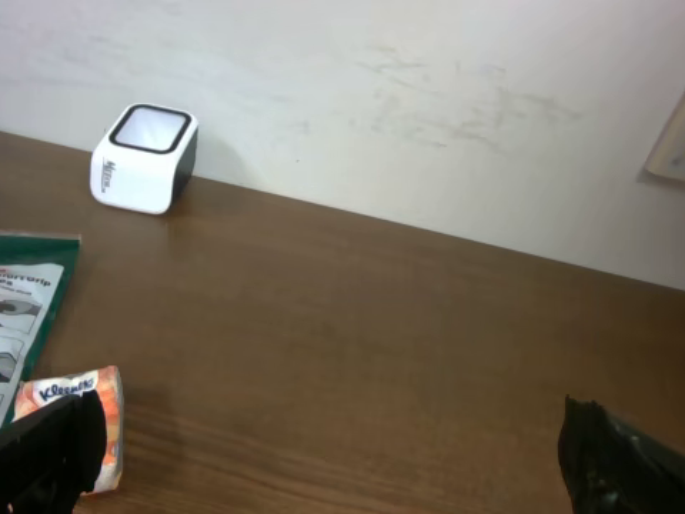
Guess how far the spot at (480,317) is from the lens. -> 48 centimeters.
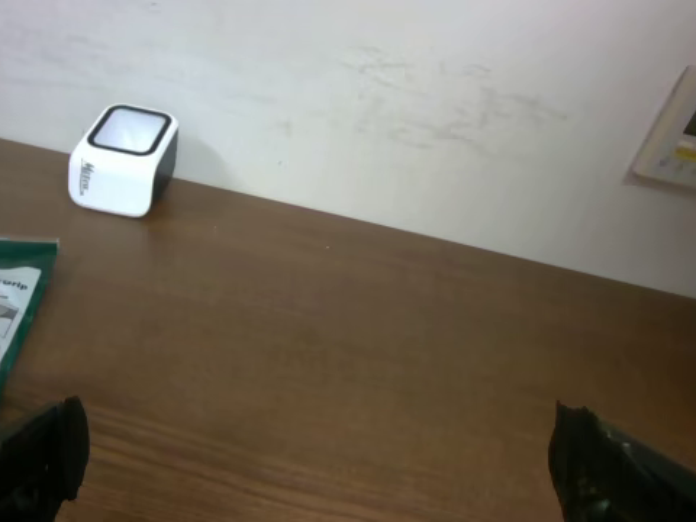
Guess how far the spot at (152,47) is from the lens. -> 54 centimeters.
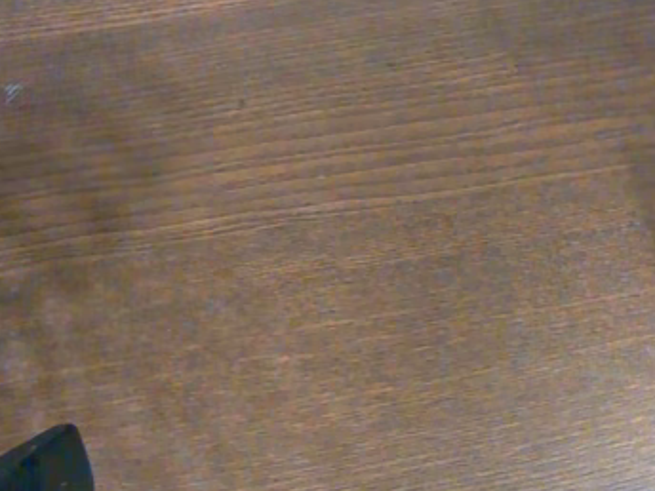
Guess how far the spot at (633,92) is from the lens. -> 26 centimeters.
